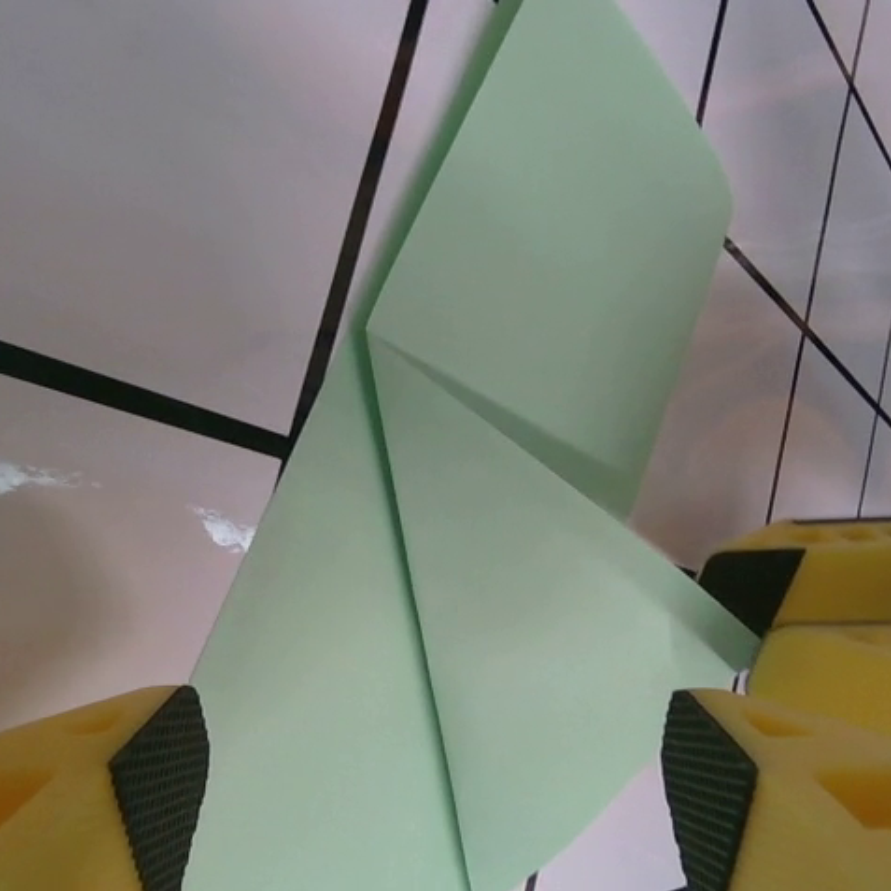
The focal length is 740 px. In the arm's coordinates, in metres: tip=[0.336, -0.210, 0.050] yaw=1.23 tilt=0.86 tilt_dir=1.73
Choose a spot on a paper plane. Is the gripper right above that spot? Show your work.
Paper plane: at (542, 281)
Where the gripper would land: (258, 643)
Error right in the image ≈ 0.072 m
Error up in the image ≈ 0.066 m
Image right, in the arm's axes = (cos(yaw), sin(yaw)) = (cos(1.23), sin(1.23)) = (0.334, 0.942)
Image up, in the arm's axes = (-sin(yaw), cos(yaw)) = (-0.942, 0.334)
Move = error right × image right + error up × image up = 0.072 × (0.334, 0.942) + 0.066 × (-0.942, 0.334) = (-0.038, 0.090) m
New position = tip + move = (0.336, -0.210) + (-0.038, 0.090) = (0.298, -0.120) m
Distance to move = √((-0.038)² + 0.090²) = 0.098 m
Lined up (within 0.02 m)? 0.098 ≥ 0.02, so no
